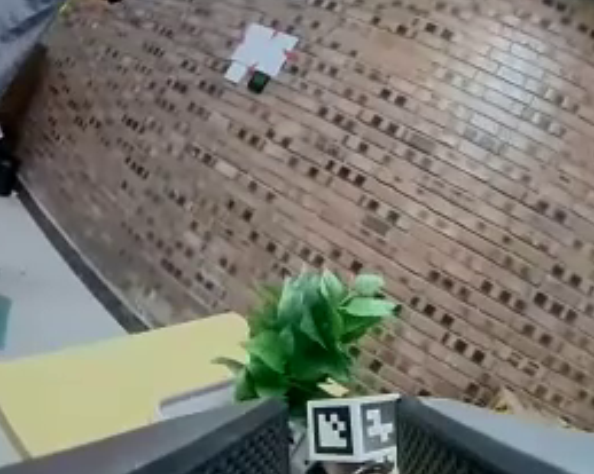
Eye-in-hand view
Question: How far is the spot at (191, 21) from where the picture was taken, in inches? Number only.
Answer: 69.2

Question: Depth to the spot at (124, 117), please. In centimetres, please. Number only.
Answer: 190.9

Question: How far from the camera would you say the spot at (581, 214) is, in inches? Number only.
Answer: 39.2

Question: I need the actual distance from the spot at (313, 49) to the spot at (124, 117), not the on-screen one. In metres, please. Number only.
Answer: 1.160

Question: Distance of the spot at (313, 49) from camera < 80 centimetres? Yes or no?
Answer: No

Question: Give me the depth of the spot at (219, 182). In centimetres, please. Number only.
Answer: 161.0

